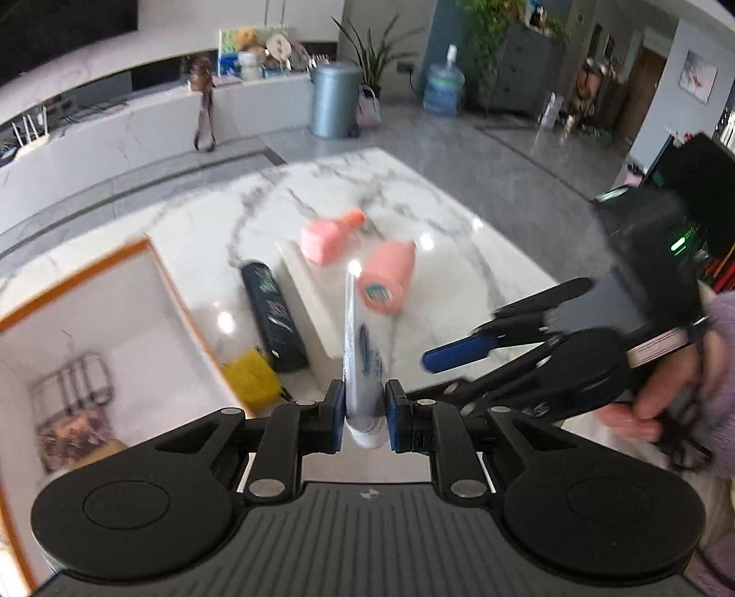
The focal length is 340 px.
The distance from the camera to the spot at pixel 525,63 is 2.215 metres.
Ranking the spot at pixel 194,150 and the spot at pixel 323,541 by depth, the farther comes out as the spot at pixel 194,150.
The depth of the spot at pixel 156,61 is 1.130 metres.
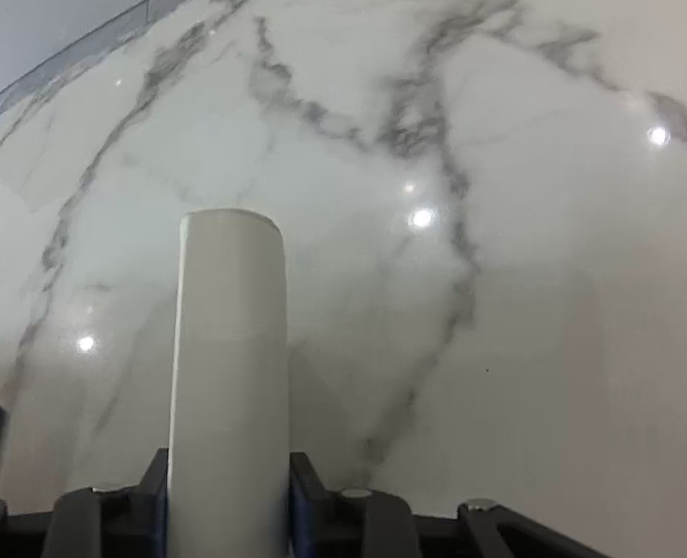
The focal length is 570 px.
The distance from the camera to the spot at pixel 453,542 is 0.086 metres.
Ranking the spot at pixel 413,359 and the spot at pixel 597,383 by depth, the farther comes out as the spot at pixel 413,359.
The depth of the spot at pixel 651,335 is 0.160 metres.
